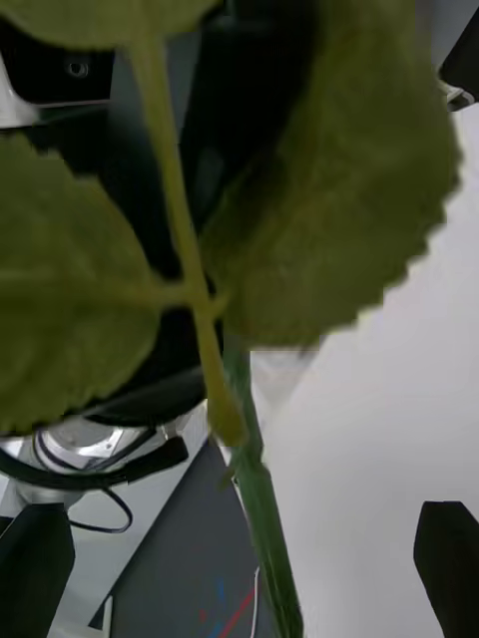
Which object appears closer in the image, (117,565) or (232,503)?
(232,503)

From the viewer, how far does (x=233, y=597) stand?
1.645m

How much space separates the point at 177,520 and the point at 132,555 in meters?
0.583

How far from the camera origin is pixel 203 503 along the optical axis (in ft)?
7.470

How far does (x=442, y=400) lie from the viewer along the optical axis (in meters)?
0.388

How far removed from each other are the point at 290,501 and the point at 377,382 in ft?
0.626

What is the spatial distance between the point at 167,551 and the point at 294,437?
220.7 cm

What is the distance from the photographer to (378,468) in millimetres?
411

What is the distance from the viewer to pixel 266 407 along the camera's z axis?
2.240ft

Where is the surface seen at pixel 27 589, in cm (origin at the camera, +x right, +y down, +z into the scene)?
(-4.0, 5.3, 7.6)

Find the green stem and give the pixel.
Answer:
(261, 519)

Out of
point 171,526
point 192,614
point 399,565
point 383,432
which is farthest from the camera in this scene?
point 171,526

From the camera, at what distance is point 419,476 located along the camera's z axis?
366 millimetres

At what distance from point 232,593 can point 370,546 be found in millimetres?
1616

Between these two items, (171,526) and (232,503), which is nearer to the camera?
(232,503)

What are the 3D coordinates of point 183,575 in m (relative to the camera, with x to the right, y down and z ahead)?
(-0.270, 1.348, 2.047)

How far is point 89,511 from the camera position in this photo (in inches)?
98.80

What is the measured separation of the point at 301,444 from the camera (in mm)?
545
